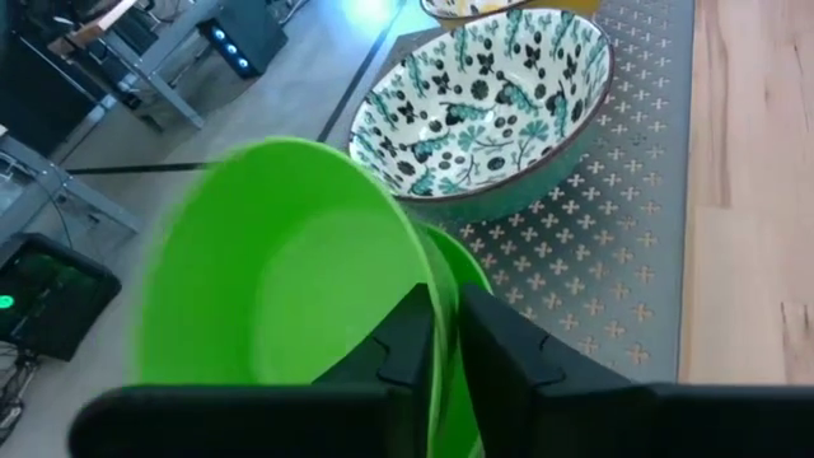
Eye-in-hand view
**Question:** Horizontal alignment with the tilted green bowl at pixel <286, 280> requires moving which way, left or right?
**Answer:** left

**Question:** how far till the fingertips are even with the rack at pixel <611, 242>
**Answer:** about 2.5 inches

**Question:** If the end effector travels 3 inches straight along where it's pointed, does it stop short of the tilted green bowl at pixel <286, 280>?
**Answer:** no

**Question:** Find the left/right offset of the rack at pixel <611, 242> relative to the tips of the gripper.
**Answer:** right: 2.9 inches

